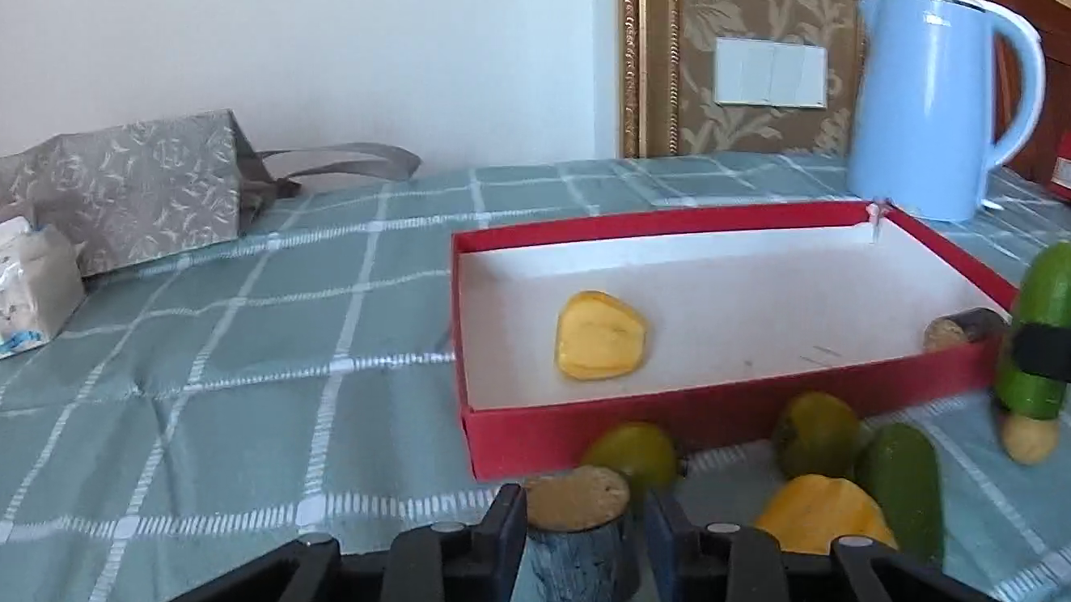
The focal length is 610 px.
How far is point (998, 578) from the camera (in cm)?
17.5
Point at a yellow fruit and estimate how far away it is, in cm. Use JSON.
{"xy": [599, 332], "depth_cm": 27.7}
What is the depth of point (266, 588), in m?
0.081
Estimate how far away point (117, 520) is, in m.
0.197
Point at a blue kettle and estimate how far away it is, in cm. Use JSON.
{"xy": [923, 150], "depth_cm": 50.6}
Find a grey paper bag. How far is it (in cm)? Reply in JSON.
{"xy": [132, 193], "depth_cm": 41.5}
